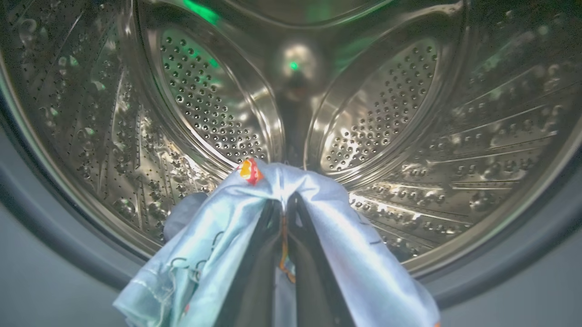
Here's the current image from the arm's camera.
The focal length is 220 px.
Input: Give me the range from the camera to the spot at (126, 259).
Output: 6.1 in
